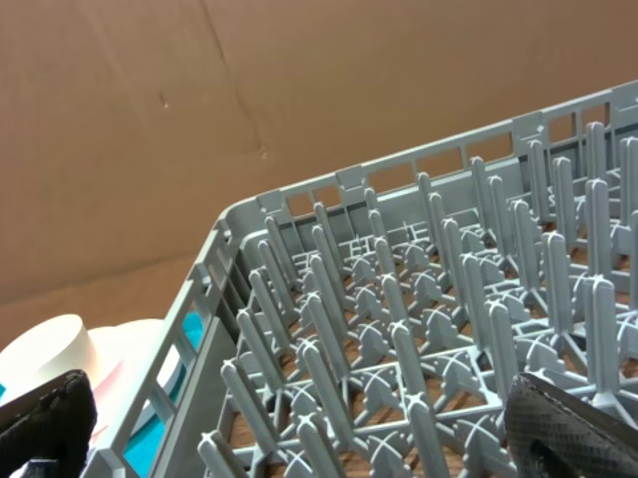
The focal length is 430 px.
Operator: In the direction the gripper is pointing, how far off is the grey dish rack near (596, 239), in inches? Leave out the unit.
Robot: 8.7
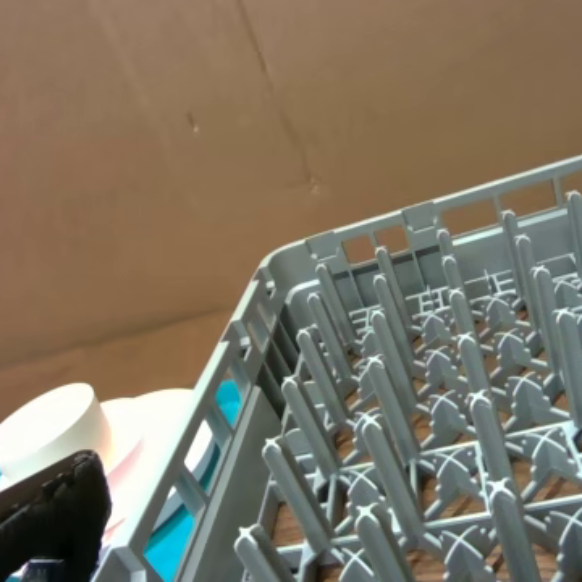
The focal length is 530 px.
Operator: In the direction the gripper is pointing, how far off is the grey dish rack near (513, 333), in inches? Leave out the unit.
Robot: 10.0
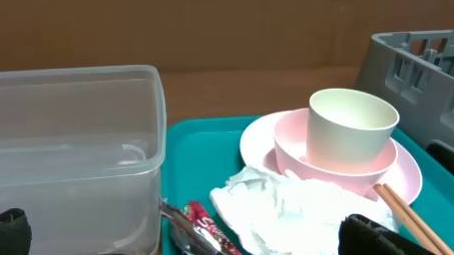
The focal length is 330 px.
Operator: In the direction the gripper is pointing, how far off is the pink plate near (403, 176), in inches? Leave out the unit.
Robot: 7.9
